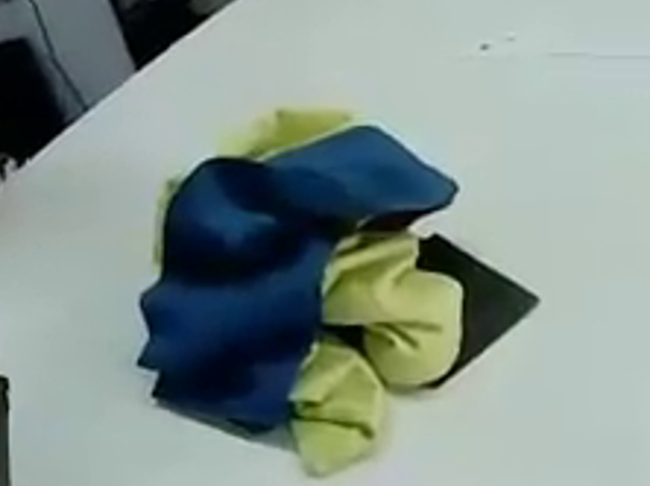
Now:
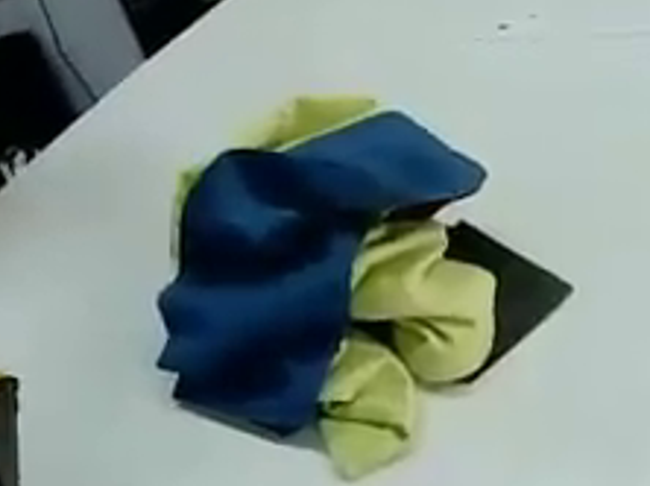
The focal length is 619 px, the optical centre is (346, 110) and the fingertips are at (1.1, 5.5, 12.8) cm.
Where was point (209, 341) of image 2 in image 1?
[187, 341]
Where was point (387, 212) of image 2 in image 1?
[363, 222]
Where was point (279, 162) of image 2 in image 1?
[258, 171]
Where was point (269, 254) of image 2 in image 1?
[245, 258]
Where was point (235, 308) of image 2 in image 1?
[213, 311]
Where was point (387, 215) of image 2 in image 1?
[363, 225]
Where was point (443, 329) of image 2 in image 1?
[411, 334]
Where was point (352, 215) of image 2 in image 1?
[327, 223]
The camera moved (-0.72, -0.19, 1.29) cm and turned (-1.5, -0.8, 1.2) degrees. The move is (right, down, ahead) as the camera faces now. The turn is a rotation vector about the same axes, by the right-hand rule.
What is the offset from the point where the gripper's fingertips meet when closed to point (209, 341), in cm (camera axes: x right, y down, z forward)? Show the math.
Match in image 1: (187, 341)
Lens distortion: too large to triangulate
Estimated depth ~ 28.7 cm
Right of the camera ~ -6.8 cm
Down from the camera ~ 11.5 cm
Offset = (right, down, depth) - fingertips = (-6.8, 11.5, 28.7) - (1.1, 5.5, 12.8) = (-7.9, 6.0, 15.9) cm
Is that point where the fingertips would close? no
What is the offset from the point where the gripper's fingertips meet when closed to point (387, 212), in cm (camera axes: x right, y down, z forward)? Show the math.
Match in image 1: (363, 222)
Lens distortion: too large to triangulate
Estimated depth ~ 31.1 cm
Right of the camera = (x - centre x) * depth / focal length = (387 - 346) * 31.1 / 619 = 2.1 cm
Down from the camera = (y - centre y) * depth / focal length = (212 - 110) * 31.1 / 619 = 5.1 cm
Offset = (right, down, depth) - fingertips = (2.1, 5.1, 31.1) - (1.1, 5.5, 12.8) = (1.0, -0.4, 18.3) cm
Is that point where the fingertips would close? no
